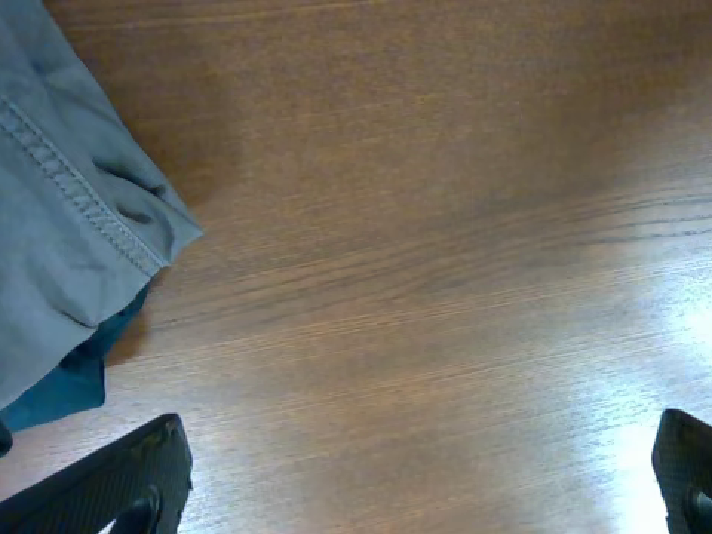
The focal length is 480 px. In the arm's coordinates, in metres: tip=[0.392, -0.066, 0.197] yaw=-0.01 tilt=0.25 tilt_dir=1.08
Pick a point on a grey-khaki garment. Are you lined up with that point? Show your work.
Grey-khaki garment: at (73, 221)
Where the gripper would land: (384, 245)
Error right in the image ~ -0.134 m
Error up in the image ~ 0.026 m
Image right, in the arm's axes = (cos(yaw), sin(yaw)) = (cos(-0.01), sin(-0.01)) = (1.000, -0.010)
Image up, in the arm's axes = (-sin(yaw), cos(yaw)) = (0.010, 1.000)
Move = error right * image right + error up * image up = -0.134 * (1.000, -0.010) + 0.026 * (0.010, 1.000) = (-0.134, 0.027) m
Goal = tip + move = (0.392, -0.066) + (-0.134, 0.027) = (0.258, -0.039) m
Distance to move = sqrt((-0.134)**2 + 0.027**2) = 0.137 m
Lined up (within 0.02 m)? 0.137 >= 0.02, so no
